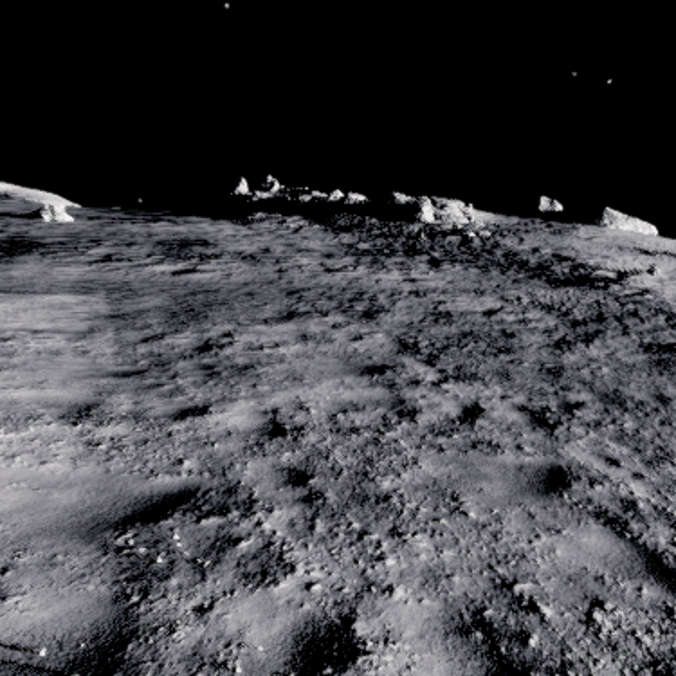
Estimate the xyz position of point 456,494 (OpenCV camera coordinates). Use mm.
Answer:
(1120, 1477, 5506)

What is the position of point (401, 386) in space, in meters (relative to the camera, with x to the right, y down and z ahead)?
(0.99, 0.76, 9.17)

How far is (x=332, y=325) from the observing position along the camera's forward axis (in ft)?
42.8

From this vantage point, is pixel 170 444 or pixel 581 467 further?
pixel 581 467

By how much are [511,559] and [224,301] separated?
431 inches

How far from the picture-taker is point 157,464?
5.34m

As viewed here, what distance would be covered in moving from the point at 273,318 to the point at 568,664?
10315 mm

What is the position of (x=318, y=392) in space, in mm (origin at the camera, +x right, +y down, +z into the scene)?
(-289, 767, 8275)

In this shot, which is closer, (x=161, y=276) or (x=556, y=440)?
(x=556, y=440)

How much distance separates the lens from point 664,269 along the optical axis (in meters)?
32.7

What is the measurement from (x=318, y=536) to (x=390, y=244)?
31.9 meters

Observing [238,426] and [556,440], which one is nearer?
[238,426]

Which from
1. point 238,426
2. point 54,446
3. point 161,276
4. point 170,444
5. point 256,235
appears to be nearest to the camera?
point 54,446

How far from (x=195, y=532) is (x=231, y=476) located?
105cm

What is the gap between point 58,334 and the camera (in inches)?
389

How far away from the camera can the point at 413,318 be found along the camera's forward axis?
14.7 metres

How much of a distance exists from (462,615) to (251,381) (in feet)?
17.6

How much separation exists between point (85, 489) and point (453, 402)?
5584mm

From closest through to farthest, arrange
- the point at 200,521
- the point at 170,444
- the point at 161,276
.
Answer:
the point at 200,521
the point at 170,444
the point at 161,276

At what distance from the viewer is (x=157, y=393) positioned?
24.6 feet

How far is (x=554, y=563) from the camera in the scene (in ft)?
14.6

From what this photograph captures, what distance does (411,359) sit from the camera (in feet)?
36.1

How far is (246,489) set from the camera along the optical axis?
16.6 feet
